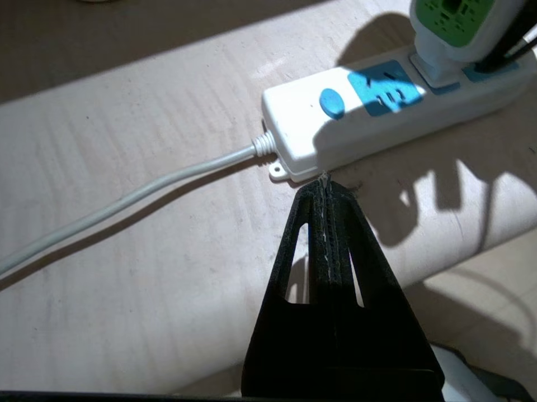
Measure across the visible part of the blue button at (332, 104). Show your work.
Physical size ~ 1.7 cm
Edges: (321, 92), (343, 115)
Size in the image = sqrt((343 - 321)**2 + (115 - 92)**2) = 32 px
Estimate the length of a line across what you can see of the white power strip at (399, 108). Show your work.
Physical size ~ 5.0 cm
Edges: (382, 54), (410, 140)
Size in the image = sqrt((410 - 382)**2 + (140 - 54)**2) = 90 px
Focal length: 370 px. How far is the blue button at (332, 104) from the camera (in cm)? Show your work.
Distance = focal length * physical size / size in the image = 370 * 1.7 / 32 = 19.7 cm
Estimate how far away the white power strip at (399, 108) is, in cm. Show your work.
Distance = focal length * physical size / size in the image = 370 * 5.0 / 90 = 20.6 cm
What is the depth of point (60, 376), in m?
0.181
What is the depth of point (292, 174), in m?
0.202
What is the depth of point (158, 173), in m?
0.222
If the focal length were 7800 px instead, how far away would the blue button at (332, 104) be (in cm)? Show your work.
Distance = focal length * physical size / size in the image = 7800 * 1.7 / 32 = 414.4 cm
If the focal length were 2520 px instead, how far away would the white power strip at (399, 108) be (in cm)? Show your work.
Distance = focal length * physical size / size in the image = 2520 * 5.0 / 90 = 140.0 cm
